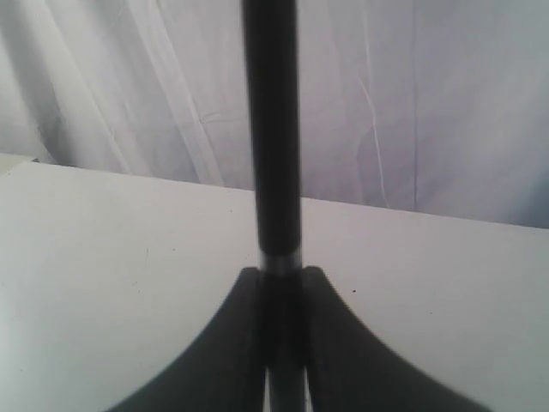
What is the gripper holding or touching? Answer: It appears to be holding a long, dark, rod-like object, though the blur makes this hard to confirm.
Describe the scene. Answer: A dark, blurry rod-like object runs down the middle of the view, meeting dark gripper-like parts at the bottom. Behind it is a plain white surface, with a pale, wrinkled curtain or sheet hanging beyond its edge.
Assess if the point at pixel [270, 130] is at a larger distance from the camera than pixel [502, 272]. (Y/N) Answer: N.
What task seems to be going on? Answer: Possibly handling a long dark object; unclear.
